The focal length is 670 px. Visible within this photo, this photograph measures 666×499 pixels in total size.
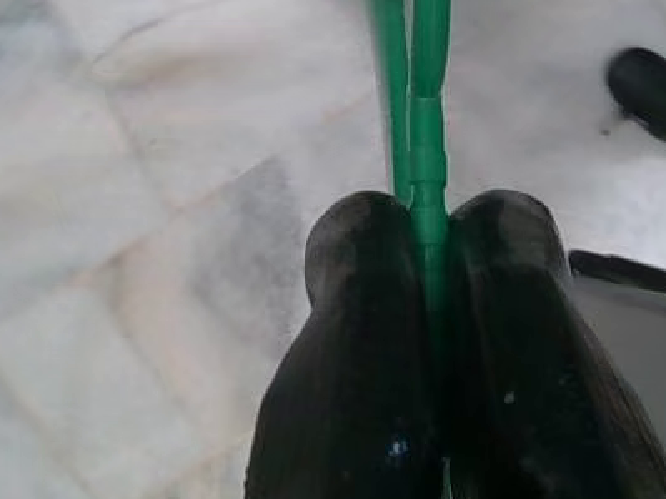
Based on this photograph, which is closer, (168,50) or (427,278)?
(427,278)

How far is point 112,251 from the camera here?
0.748m

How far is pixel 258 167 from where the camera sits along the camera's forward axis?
0.734 m

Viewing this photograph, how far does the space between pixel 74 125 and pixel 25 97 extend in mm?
65

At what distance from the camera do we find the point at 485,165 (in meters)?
0.719

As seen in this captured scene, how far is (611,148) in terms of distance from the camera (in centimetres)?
70.5

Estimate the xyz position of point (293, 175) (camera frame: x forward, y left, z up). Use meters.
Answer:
(0.732, 0.042, 0.082)

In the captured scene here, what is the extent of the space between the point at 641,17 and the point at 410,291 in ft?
2.506

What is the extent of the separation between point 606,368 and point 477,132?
0.678 meters

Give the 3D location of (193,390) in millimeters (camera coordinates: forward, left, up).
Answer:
(745, 150, -152)

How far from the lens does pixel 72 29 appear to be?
29.25 inches

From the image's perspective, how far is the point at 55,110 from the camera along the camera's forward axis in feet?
2.453

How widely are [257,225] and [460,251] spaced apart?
2.175ft

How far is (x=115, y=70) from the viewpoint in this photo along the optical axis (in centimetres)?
74.0

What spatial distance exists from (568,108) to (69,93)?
551mm

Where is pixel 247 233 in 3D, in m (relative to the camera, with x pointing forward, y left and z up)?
(0.737, 0.093, 0.018)

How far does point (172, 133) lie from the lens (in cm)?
73.9

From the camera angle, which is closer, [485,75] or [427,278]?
[427,278]

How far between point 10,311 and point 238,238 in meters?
0.268

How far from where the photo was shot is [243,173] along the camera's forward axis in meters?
0.736

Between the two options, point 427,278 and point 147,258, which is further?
point 147,258
